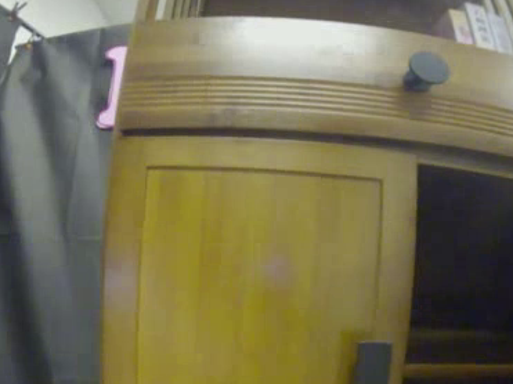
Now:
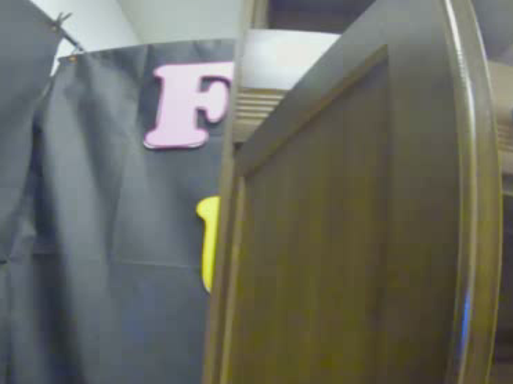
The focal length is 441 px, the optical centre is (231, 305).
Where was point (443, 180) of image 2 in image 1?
moved
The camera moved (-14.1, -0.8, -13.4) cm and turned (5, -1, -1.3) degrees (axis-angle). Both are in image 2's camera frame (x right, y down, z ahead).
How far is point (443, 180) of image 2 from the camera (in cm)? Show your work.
Same point in image 1: it moved, so can't triangulate
Estimated depth ≈ 12.7 cm
